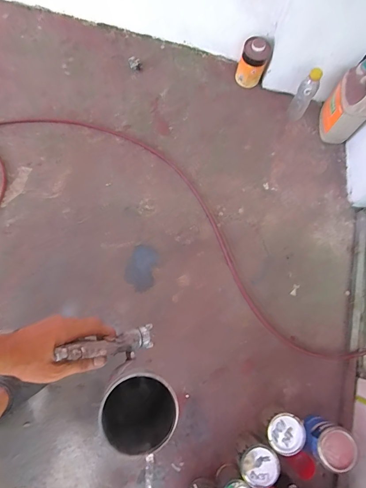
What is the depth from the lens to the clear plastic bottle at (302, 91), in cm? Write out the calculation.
Edge pixels: (320, 68), (289, 120)
True size parallel to the image plane ≈ 22.6 cm
Apparent size = √((320 - 289)² + (120 - 68)²) = 61 px
Focal length ≈ 310 px
Depth = focal length × true size / apparent size = 310 × 22.6 / 61 = 114.9 cm
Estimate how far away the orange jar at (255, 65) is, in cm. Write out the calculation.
Edge pixels: (261, 37), (245, 88)
True size parallel to the image plane ≈ 21.2 cm
Apparent size = √((261 - 245)² + (88 - 37)²) = 53 px
Depth = focal length × true size / apparent size = 310 × 21.2 / 53 = 124.0 cm
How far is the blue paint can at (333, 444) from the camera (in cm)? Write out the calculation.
Edge pixels: (303, 420), (354, 465)
True size parallel to the image plane ≈ 19.2 cm
Apparent size = √((354 - 303)² + (465 - 420)²) = 68 px
Depth = focal length × true size / apparent size = 310 × 19.2 / 68 = 87.5 cm
